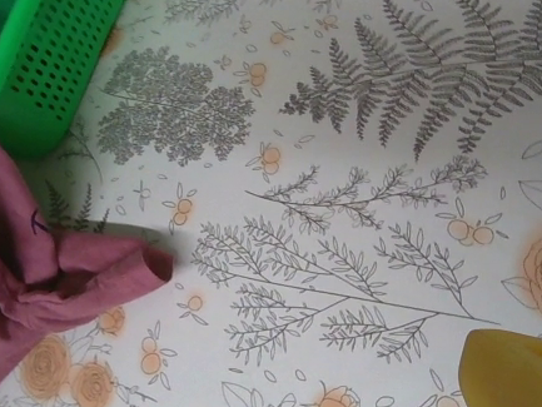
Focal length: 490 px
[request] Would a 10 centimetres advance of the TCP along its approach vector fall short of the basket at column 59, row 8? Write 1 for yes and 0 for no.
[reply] 1
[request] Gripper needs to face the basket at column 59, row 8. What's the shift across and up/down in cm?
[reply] left 9.9 and up 3.3
